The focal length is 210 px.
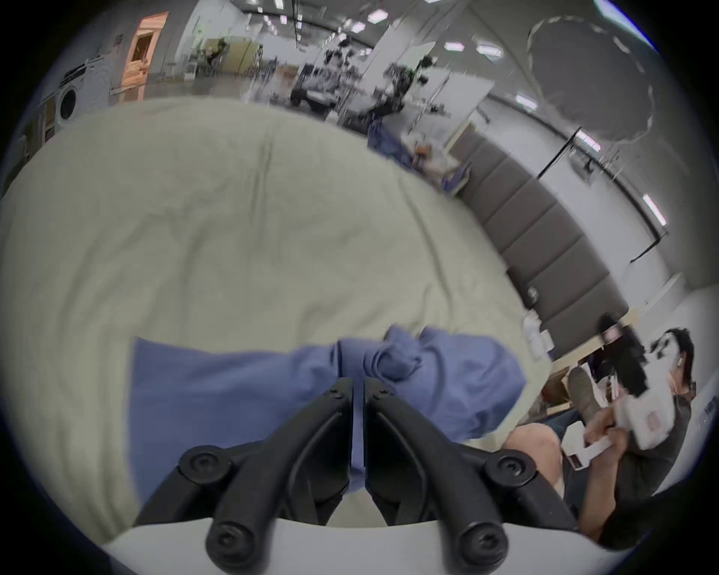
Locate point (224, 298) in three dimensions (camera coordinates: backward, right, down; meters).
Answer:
(-0.167, -0.122, 0.009)

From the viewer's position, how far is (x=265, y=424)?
118 millimetres

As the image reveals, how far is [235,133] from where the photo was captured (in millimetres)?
343

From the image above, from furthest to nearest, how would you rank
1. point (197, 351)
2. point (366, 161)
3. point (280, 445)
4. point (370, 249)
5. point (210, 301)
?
point (366, 161)
point (370, 249)
point (210, 301)
point (197, 351)
point (280, 445)

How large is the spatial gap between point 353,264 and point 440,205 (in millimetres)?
543

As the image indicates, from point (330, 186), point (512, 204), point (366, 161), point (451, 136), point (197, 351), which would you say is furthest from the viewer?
point (451, 136)

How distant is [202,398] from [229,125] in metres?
0.587

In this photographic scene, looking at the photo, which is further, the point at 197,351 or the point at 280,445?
the point at 197,351

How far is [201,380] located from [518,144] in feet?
30.899

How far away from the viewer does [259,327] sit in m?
0.171

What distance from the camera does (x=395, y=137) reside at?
797mm

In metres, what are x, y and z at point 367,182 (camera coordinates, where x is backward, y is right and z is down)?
(-0.466, 0.018, -0.253)

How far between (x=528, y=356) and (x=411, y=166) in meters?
0.825

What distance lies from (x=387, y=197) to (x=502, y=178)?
2.161 ft

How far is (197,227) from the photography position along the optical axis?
0.185 metres

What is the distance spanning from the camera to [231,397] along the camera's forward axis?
4.54 inches

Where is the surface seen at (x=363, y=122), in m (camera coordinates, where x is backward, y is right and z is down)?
(-2.002, 0.043, -1.939)

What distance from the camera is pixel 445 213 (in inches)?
24.83

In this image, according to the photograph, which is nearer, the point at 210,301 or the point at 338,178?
the point at 210,301

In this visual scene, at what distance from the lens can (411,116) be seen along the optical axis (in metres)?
2.715

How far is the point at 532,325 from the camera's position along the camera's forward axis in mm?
484

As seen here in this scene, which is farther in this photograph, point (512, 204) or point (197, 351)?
point (512, 204)

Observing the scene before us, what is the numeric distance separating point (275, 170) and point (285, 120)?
1.365 feet
